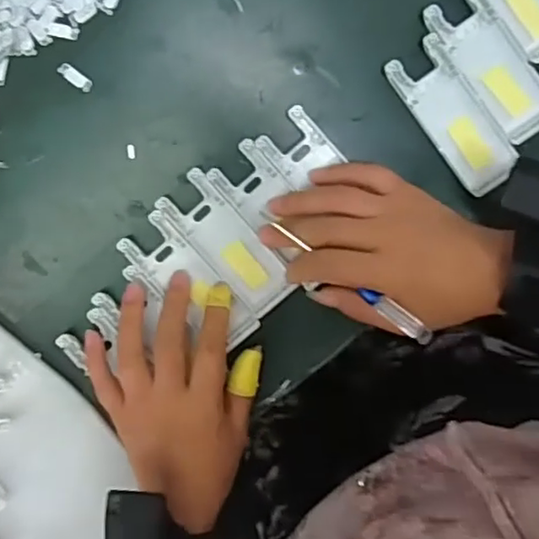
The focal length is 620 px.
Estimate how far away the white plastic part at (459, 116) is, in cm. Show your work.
Edge pixels: (393, 60), (488, 193)
True size ~ 10.7 cm
Size in the image = sqrt((488 - 393)**2 + (193 - 60)**2) = 163 px
Distance from the camera = focal length * true size / size in the image = 620 * 10.7 / 163 = 40.7 cm
